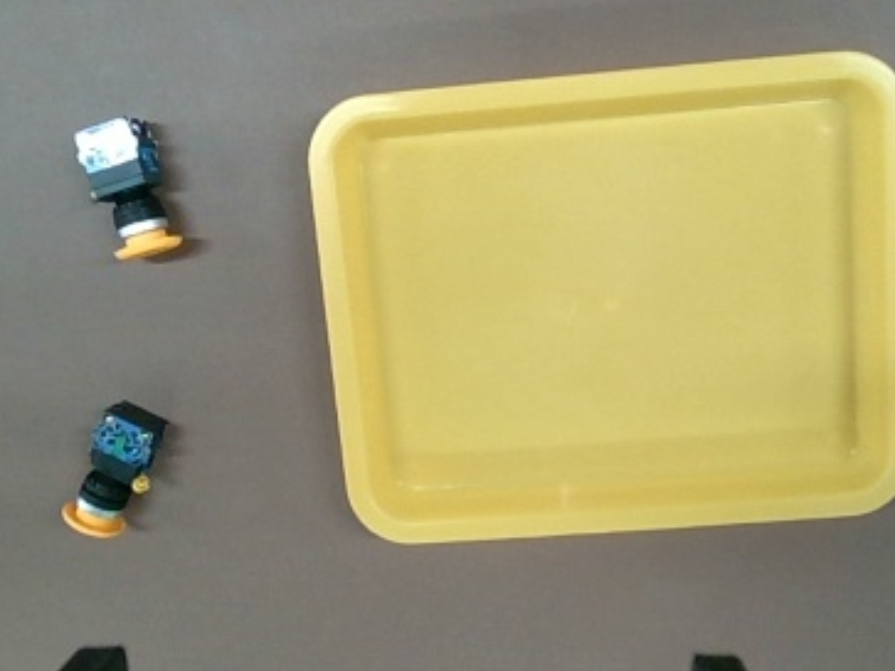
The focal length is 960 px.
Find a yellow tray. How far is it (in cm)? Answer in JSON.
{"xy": [617, 294], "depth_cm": 56.8}
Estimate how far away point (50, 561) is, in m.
0.625
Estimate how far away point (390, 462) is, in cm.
59.4
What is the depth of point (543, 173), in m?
0.558
